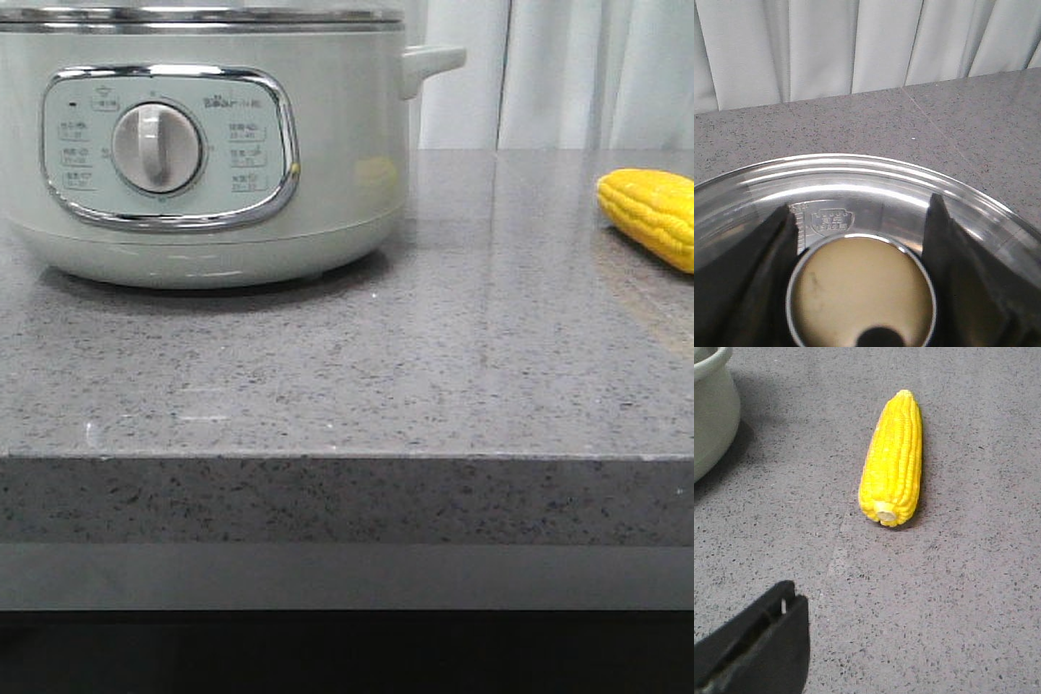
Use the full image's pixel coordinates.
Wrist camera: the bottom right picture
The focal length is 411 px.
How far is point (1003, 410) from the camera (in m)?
0.475
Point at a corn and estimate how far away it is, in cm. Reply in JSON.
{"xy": [893, 463], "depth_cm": 35.4}
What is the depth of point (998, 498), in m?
0.384
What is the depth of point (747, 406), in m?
0.497
